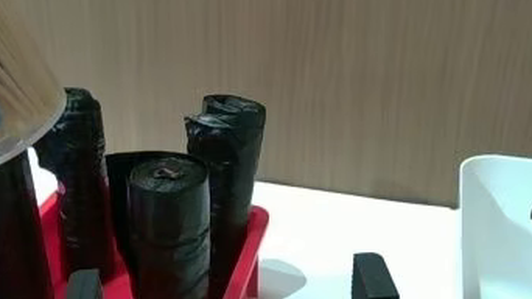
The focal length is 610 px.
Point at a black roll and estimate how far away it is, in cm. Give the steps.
Location: (165, 187)
Edges: (131, 281), (207, 281)
Span in the image = 207 − 131 = 76 px
Physical span ≈ 4.4 cm
Distance = focal length × physical span / span in the image = 610 × 4.4 / 76 = 35.3 cm
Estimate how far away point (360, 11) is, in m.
0.559
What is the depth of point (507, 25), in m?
0.523
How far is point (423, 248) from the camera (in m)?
0.542
